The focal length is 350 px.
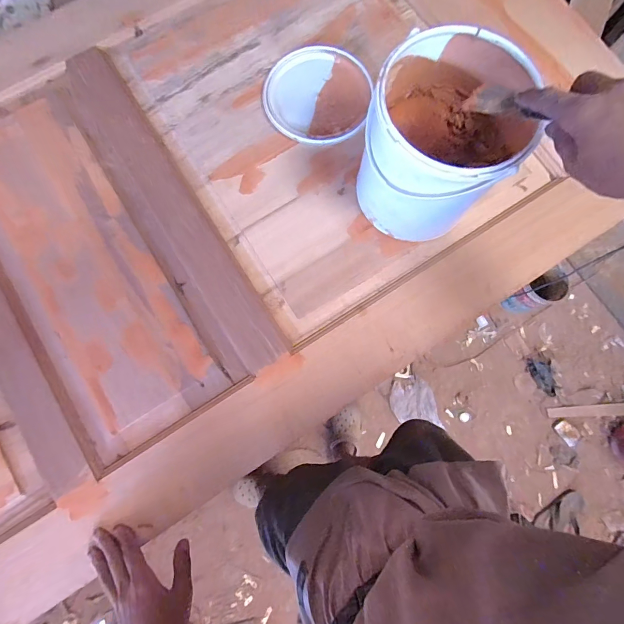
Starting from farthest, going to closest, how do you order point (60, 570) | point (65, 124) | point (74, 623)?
point (74, 623) → point (65, 124) → point (60, 570)

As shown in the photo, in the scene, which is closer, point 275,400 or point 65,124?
point 275,400

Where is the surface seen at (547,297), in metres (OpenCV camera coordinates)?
(0.903, -0.055, 1.353)

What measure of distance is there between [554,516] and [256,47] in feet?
5.86

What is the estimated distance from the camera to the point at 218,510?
4.202 ft

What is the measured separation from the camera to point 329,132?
56.6 cm

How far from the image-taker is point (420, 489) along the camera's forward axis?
0.51 metres

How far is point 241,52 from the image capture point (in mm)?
595

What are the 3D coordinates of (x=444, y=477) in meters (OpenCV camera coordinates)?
(0.197, 0.246, 0.526)

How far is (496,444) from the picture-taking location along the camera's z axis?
55.17 inches

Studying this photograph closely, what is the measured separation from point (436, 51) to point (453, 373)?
1250 mm

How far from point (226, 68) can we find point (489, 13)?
460 millimetres

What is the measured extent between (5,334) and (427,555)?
617 millimetres

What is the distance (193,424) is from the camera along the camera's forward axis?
1.573 feet

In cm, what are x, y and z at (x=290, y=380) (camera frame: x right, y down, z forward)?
(-2.9, 9.6, 49.3)

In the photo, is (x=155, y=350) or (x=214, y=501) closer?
(x=155, y=350)

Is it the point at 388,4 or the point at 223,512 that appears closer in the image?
the point at 388,4

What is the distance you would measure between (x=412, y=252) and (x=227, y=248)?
28.4cm

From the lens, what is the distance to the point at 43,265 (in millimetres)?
525

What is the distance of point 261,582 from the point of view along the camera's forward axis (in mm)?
1316

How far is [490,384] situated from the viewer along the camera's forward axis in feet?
4.76

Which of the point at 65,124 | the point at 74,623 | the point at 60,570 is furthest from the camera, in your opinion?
the point at 74,623

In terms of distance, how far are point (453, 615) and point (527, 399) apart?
4.690 feet
